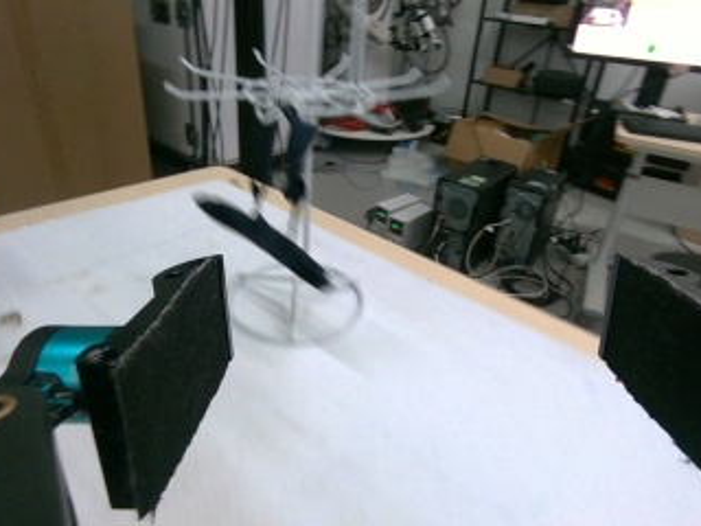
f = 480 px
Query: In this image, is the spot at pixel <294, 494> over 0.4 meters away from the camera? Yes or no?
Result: no
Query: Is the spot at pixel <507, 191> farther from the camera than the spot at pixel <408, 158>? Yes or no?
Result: no
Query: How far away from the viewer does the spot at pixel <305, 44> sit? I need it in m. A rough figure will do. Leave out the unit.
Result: 2.4
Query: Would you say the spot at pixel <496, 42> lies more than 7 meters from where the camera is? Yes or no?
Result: no
